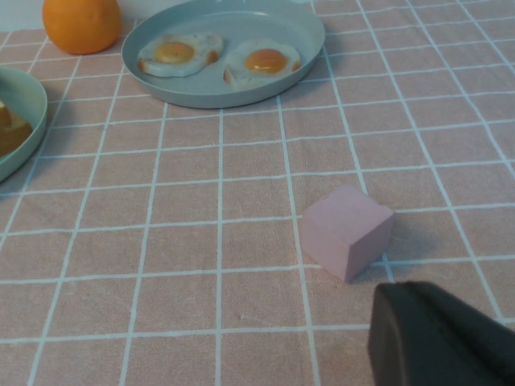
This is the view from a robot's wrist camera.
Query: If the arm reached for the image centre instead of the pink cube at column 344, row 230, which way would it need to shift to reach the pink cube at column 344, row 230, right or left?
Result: right
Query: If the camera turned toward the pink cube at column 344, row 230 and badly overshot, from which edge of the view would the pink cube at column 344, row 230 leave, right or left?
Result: left
